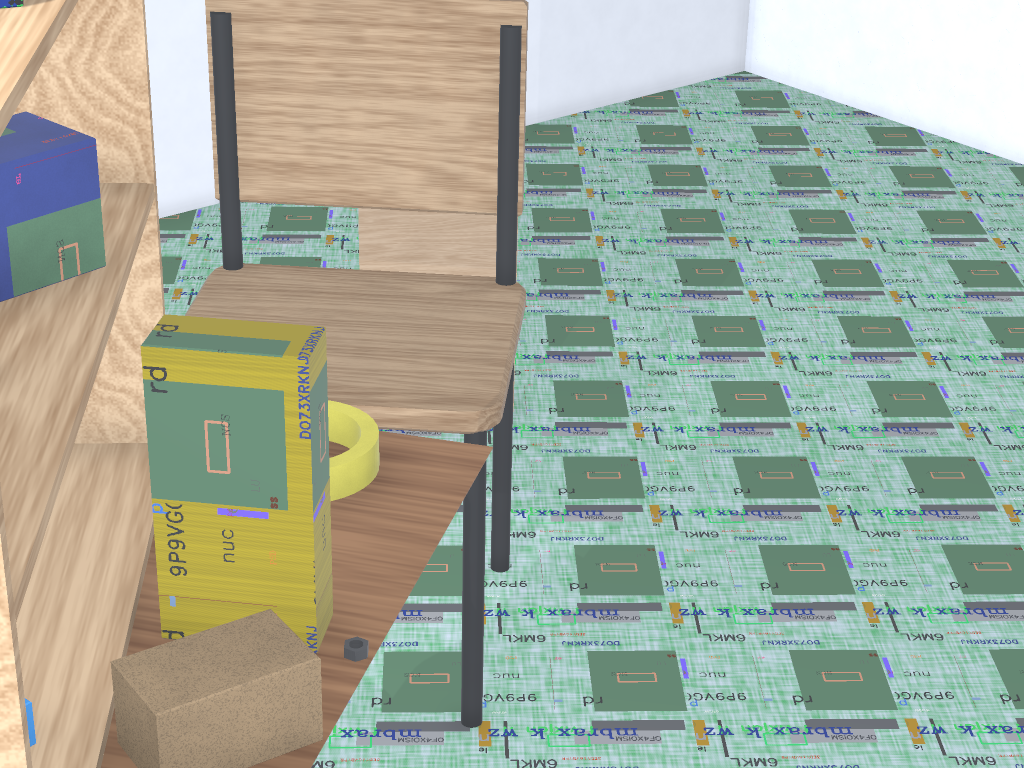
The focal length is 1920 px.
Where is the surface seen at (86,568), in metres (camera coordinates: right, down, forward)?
(-0.245, 0.106, 1.106)

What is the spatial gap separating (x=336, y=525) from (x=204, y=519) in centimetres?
16.3

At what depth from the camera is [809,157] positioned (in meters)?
4.477

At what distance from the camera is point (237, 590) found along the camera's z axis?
3.406 ft

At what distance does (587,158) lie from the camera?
4.440 m

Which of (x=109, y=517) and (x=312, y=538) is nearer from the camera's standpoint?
(x=312, y=538)

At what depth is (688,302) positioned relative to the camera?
371.5cm

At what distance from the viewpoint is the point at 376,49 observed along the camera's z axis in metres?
2.501

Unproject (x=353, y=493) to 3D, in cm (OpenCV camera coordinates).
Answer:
(-10.0, 6.9, 120.8)

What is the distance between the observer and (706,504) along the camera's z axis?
3015 mm

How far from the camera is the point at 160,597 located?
1047 mm

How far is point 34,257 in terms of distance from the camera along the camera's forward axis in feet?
3.313

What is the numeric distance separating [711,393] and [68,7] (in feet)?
8.391

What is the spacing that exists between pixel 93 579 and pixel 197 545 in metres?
0.100

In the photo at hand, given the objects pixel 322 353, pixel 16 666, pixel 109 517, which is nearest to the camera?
pixel 16 666

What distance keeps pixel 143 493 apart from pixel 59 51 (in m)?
0.272

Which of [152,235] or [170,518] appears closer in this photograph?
[170,518]
